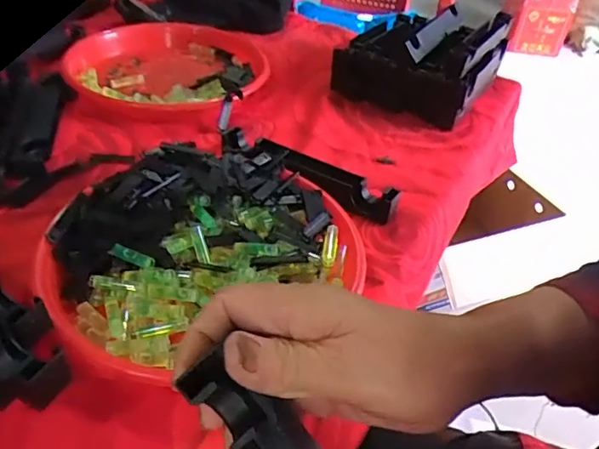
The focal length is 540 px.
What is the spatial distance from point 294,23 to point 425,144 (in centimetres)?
37.2

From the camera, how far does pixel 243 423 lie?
241 mm

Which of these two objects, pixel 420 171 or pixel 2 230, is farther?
pixel 420 171

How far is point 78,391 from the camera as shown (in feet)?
1.187

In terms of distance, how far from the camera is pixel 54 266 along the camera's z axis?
424mm

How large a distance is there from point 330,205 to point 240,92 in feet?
0.711

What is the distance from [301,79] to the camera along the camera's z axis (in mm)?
769

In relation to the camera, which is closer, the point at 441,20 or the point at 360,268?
the point at 360,268

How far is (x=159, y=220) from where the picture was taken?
0.438 meters

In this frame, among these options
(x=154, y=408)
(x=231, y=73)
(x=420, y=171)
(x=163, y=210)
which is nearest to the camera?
(x=154, y=408)

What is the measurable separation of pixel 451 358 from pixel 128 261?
0.276 metres

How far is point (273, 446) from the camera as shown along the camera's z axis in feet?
0.796

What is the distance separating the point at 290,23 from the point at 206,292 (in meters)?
0.617

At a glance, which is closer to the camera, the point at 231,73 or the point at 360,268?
the point at 360,268

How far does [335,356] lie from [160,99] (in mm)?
496

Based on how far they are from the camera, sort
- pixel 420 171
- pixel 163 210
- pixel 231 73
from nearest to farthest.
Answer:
pixel 163 210 → pixel 420 171 → pixel 231 73

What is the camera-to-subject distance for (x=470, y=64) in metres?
0.685

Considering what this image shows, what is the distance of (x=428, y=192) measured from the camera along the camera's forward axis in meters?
0.576

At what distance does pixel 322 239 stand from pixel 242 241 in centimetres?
6.8

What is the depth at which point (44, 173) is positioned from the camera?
52.6 cm

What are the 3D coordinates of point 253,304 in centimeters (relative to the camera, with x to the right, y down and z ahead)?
(-2.1, 3.7, 25.2)

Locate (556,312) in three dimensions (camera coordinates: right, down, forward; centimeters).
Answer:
(12.7, 4.3, 26.8)

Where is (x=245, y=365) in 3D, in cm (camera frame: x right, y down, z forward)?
(-2.3, 5.9, 22.8)
